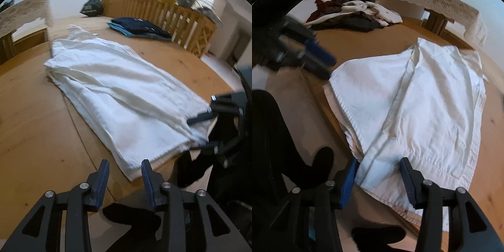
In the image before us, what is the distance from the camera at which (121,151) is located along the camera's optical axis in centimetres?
15.3

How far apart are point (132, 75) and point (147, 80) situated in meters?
0.033

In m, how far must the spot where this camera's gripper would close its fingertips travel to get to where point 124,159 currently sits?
0.019

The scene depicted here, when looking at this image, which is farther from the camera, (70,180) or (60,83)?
(60,83)

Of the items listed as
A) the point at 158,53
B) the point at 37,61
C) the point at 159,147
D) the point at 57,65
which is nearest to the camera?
the point at 159,147

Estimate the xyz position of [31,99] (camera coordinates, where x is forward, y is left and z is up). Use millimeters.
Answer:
(188, 199, 59)

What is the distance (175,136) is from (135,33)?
53.4cm

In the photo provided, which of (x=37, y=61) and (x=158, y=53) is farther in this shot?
(x=158, y=53)

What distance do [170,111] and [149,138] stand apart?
62 millimetres

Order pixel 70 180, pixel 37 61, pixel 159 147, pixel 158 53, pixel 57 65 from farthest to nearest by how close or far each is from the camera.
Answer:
pixel 158 53
pixel 37 61
pixel 57 65
pixel 159 147
pixel 70 180

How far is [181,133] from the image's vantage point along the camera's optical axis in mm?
177

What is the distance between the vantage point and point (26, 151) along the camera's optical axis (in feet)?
0.448

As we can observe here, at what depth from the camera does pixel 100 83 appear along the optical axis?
206mm

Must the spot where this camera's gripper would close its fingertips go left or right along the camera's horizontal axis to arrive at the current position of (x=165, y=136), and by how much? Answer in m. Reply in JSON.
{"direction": "right", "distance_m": 0.060}

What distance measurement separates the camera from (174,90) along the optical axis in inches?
9.13

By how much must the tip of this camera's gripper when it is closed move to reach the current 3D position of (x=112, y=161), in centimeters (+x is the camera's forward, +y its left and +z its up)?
(2.9, 1.8, -0.8)

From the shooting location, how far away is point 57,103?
19.2 centimetres

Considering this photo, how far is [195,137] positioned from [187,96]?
0.103 metres

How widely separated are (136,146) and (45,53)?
44.1cm

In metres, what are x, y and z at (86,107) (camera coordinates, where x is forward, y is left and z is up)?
(0.188, 0.066, 0.030)

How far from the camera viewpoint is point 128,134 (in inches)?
6.60

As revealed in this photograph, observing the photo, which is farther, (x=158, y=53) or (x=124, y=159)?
(x=158, y=53)

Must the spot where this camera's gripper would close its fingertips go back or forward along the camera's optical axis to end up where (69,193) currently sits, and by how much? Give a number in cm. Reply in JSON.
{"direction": "back", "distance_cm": 6.7}

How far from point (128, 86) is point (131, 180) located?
0.159 meters

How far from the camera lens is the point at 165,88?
0.230m

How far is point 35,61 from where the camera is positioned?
10.40 inches

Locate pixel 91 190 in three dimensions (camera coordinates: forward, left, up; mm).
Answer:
(71, 24, -45)
